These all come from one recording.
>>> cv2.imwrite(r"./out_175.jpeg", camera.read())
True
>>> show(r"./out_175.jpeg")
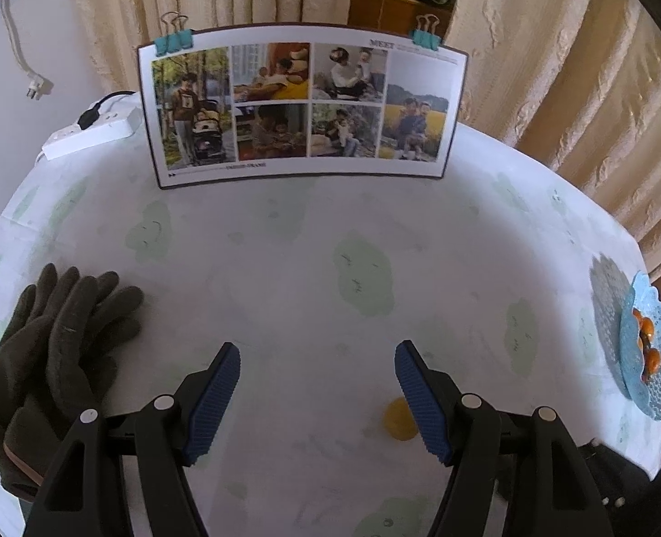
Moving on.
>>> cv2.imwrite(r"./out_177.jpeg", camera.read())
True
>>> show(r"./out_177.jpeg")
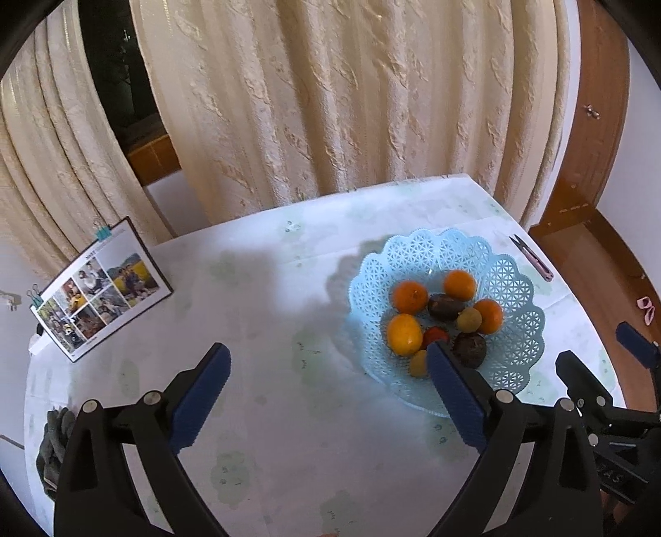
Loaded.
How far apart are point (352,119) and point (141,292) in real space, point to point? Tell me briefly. Straight line: 61.5 centimetres.
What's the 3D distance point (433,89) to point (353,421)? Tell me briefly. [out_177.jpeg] Looks like 76.1 centimetres.
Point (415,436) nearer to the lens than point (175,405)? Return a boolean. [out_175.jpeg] false
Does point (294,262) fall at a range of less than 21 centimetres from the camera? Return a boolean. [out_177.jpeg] false
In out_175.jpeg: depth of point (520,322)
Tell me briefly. Somewhere near 20.8 centimetres.
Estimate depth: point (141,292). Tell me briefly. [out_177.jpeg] 32.6 centimetres from the camera.
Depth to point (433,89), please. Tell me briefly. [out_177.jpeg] 51.8 centimetres, roughly.
